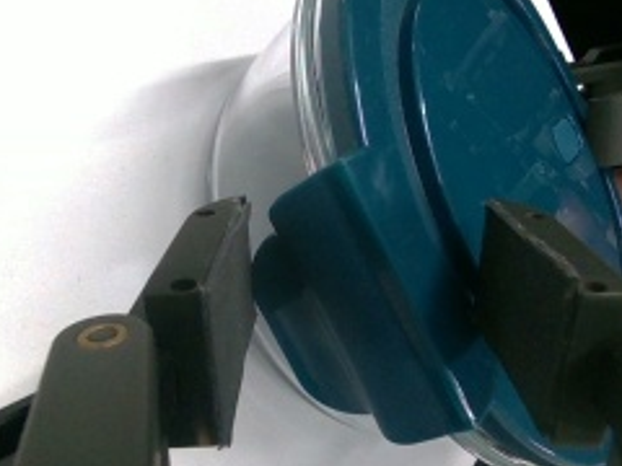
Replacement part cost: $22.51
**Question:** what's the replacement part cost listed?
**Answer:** $22.51

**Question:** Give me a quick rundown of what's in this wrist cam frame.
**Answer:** A clear container with a teal-blue lid sits tilted in the view, with a chunky tab on the lid's edge facing the camera. Dark grey gripper fingers are on either side of the tab. The background is mostly plain white, with a soft shadow beside the container.

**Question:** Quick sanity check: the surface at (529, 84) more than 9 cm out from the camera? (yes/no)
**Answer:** yes

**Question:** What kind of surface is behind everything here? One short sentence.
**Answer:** It's a plain white surface.

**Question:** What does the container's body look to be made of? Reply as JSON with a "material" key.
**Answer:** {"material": "clear glass or plastic"}

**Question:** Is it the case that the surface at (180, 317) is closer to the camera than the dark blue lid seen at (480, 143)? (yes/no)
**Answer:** yes

